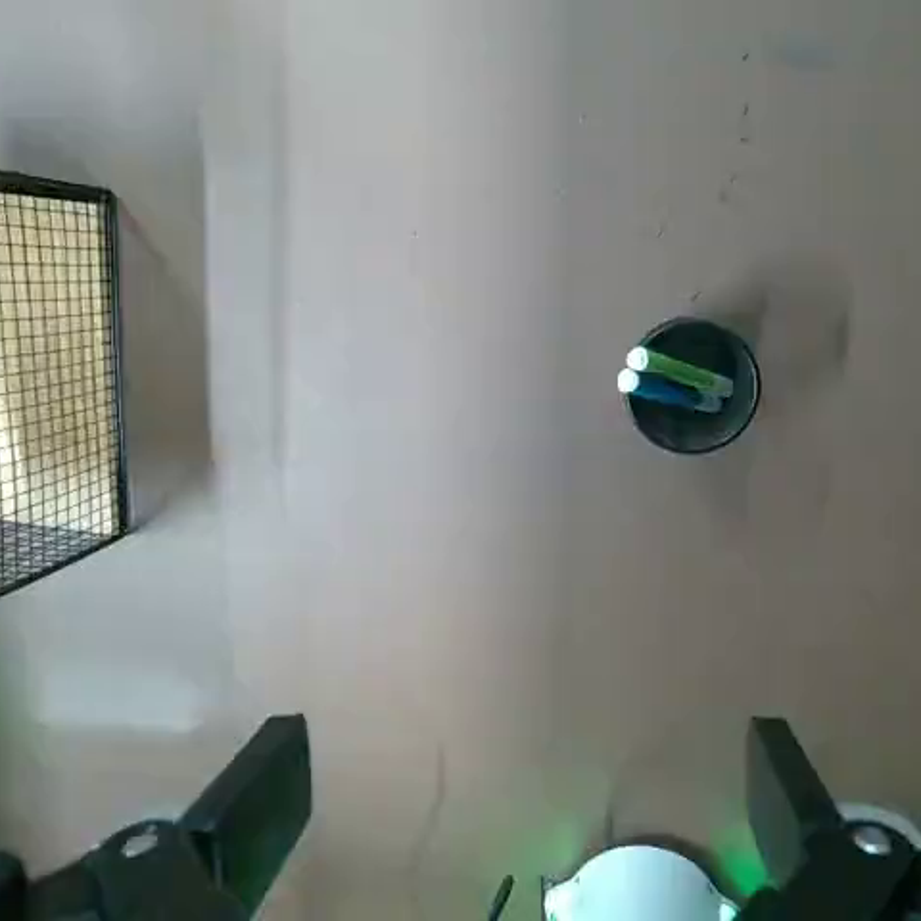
For the tool tip to get to the pen holder @ (747, 407), move it 0.130 metres to the right, 0.051 metres up and 0.382 metres forward.
